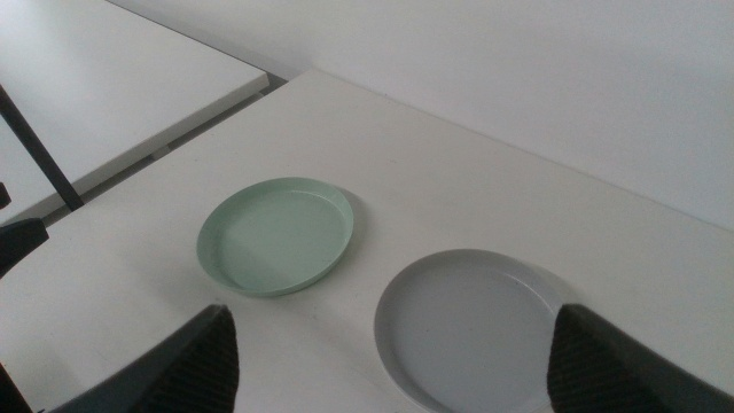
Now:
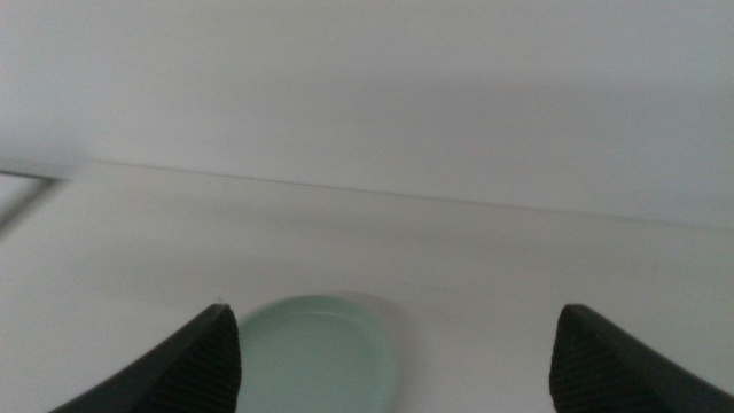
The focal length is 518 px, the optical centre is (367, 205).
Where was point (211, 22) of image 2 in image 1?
out of view
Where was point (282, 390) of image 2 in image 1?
[454, 332]
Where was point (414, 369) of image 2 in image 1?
hidden
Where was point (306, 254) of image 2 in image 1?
[506, 216]
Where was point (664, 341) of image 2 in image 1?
out of view
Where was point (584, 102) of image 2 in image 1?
out of view
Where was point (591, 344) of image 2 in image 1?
on the gripper
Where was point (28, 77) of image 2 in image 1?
out of view
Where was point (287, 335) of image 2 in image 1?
[470, 285]
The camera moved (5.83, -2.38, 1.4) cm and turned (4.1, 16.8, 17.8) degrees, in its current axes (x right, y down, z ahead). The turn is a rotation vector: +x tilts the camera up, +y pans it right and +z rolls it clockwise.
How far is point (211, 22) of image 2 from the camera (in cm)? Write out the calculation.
Same point in image 1: out of view, so can't triangulate
Estimated depth ≈ 59.0 cm
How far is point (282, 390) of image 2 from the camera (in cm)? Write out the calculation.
Same point in image 1: (454, 332)
Lens distortion: small
Without the rotation = (454, 332) rotated by (-4.1, -16.8, -17.8) degrees = (344, 360)
Shift in x = 344 - 282 = 62 px
Pixels from centre = 344 - 367 = -23 px
Depth = (focal length × move right - pixels from centre × move ahead) / shift = (518 × 5.83 - (-23) × 1.4) / 62 = (3019.94 - (-32.2)) / 62 = 3052.14 / 62 = 49.2 cm
